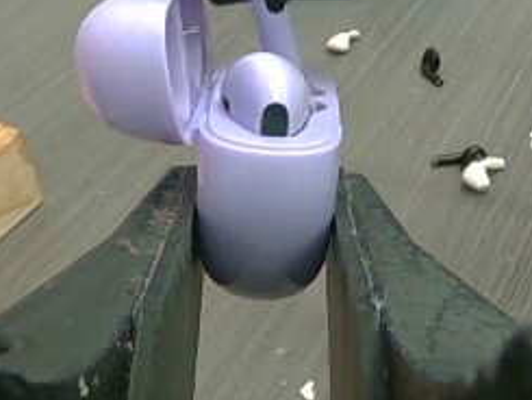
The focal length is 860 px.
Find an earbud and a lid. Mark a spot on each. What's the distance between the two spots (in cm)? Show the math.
Earbud: pixel (266, 96), depth ~ 11.6 cm
Lid: pixel (146, 42), depth ~ 11.6 cm
Difference across the image ~ 1.8 cm
Depth difference = 11.6 - 11.6 = 0.0 cm
Total distance = sqrt(difference across the image**2 + depth difference**2) = sqrt(1.8**2 + 0.0**2) = 1.8 cm
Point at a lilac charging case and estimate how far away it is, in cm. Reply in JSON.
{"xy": [266, 190], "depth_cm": 11.3}
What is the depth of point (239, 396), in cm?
38.9
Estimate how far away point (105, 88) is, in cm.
11.9
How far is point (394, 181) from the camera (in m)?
0.511
